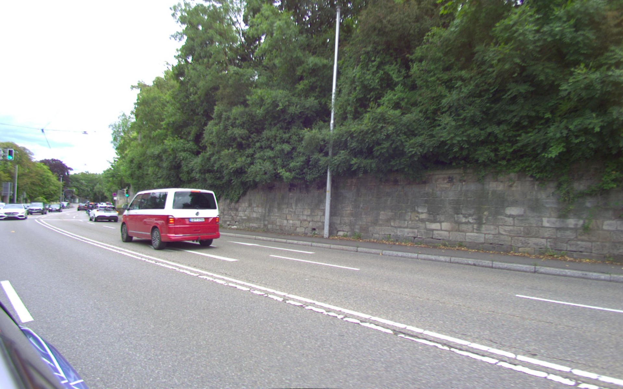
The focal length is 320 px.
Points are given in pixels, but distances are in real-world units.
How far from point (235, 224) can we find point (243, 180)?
21.7 ft

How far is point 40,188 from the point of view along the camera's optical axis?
69.7 meters

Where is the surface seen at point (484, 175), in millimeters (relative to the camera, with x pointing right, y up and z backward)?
(5252, 514, -9570)

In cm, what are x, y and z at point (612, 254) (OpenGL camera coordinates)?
(741, -145, -785)

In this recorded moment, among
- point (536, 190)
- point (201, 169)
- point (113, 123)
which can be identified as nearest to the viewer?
point (536, 190)

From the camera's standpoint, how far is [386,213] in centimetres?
1190

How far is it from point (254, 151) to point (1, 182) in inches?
2460

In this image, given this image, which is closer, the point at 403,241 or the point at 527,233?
the point at 527,233

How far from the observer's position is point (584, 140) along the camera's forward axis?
7757 mm

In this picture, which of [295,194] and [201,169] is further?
[201,169]

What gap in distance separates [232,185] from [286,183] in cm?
562

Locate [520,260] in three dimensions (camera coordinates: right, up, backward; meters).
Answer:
(5.67, -1.74, -8.57)

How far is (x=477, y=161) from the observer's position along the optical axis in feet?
32.6

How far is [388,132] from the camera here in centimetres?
1053

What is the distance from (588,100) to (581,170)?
1.71 meters

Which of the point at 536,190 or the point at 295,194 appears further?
the point at 295,194

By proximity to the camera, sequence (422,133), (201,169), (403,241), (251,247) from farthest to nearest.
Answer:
(201,169)
(251,247)
(403,241)
(422,133)

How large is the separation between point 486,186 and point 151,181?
82.7ft

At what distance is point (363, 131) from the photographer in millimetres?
11229

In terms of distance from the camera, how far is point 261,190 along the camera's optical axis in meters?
17.2

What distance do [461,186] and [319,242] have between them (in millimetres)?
5724

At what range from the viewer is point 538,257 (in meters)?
8.73

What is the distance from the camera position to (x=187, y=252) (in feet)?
35.7
